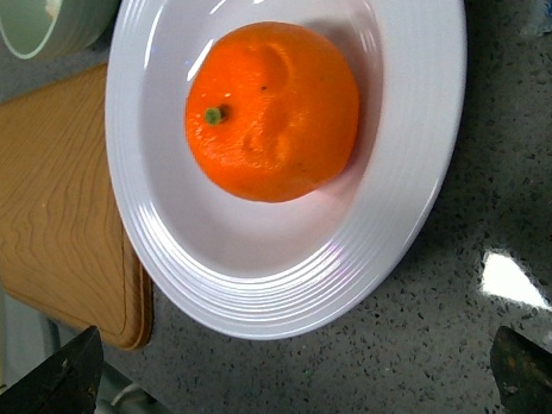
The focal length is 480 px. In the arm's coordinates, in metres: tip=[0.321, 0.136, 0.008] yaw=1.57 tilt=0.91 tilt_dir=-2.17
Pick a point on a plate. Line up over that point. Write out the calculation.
Plate: at (390, 227)
Spot straight below the gripper: (485, 282)
Gap right in the picture: about -0.021 m
Gap up in the picture: about 0.021 m
Picture right, in the arm's axes = (cos(yaw), sin(yaw)) = (cos(1.57), sin(1.57)) = (0.001, 1.000)
Picture up, in the arm's axes = (-sin(yaw), cos(yaw)) = (-1.000, 0.001)
Move = gap right * picture right + gap up * picture up = -0.021 * (0.001, 1.000) + 0.021 * (-1.000, 0.001) = (-0.021, -0.021) m
Target = tip + move = (0.321, 0.136) + (-0.021, -0.021) = (0.300, 0.115) m
Length of the move = sqrt((-0.021)^2 + (-0.021)^2) = 0.030 m
Lined up before moving (within 0.02 m)? 0.030 >= 0.02, so no
